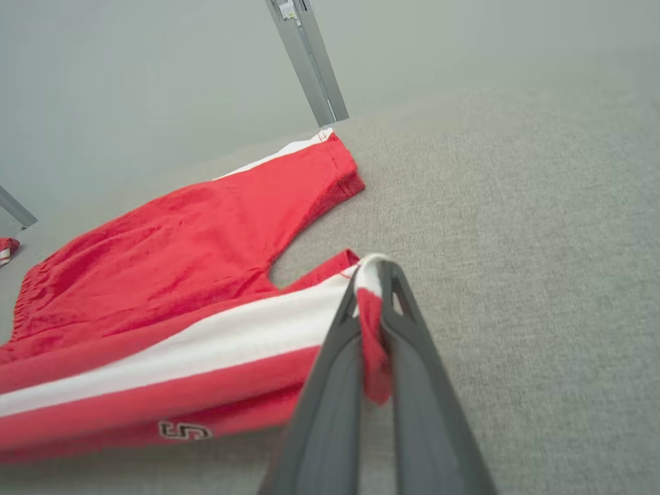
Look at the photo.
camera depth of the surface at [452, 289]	17.2 cm
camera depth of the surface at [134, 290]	26.5 cm
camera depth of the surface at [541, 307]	14.9 cm
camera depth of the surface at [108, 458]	17.8 cm
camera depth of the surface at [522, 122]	26.2 cm
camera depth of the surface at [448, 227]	20.3 cm
